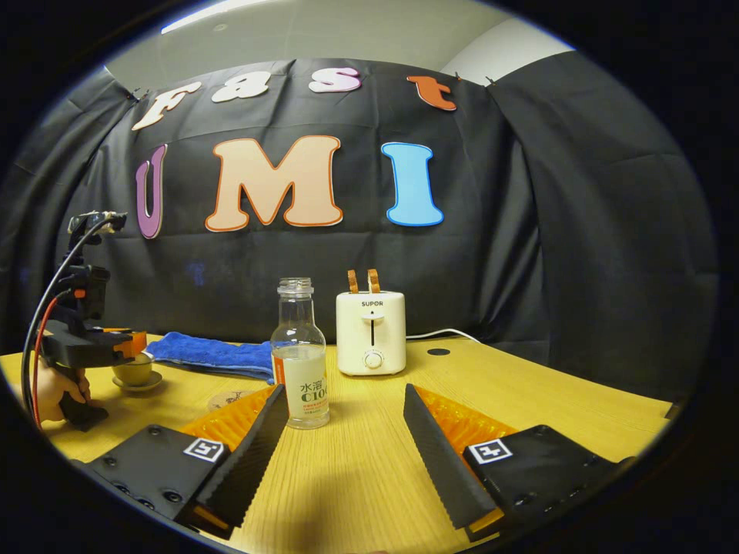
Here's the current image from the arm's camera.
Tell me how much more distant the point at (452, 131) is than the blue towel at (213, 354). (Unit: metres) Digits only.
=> 0.361
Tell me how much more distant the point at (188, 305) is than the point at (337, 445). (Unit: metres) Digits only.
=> 0.371
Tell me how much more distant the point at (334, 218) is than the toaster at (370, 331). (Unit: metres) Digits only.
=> 0.229
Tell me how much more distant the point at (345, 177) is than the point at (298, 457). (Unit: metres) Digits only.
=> 0.486
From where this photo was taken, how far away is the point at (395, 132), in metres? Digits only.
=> 0.716
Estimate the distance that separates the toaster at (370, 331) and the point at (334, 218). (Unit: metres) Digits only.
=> 0.388
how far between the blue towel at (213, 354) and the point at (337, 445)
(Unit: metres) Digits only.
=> 0.336
